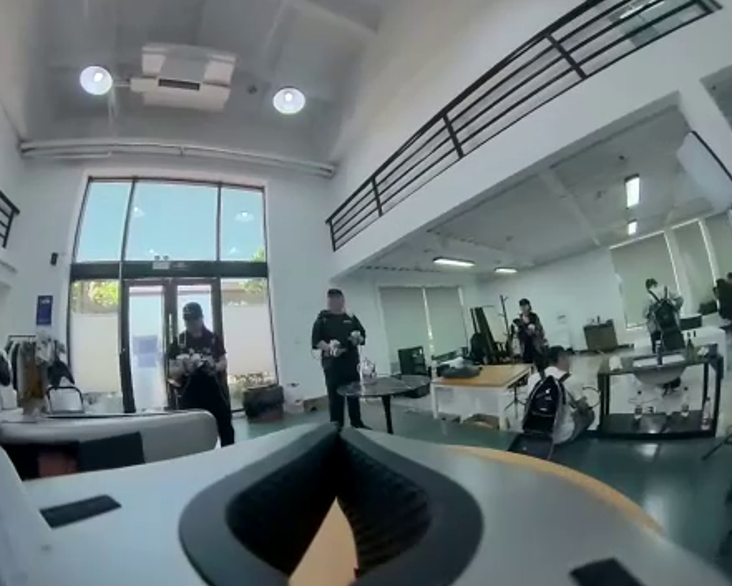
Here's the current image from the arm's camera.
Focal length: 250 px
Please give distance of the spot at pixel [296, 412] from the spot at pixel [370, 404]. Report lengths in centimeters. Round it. 107 centimeters.
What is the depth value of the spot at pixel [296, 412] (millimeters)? 3085 millimeters.
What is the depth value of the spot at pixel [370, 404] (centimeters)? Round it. 343 centimeters.
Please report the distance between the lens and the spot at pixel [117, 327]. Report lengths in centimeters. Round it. 237 centimeters.
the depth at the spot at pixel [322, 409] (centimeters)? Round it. 326 centimeters.
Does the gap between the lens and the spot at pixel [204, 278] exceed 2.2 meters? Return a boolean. True
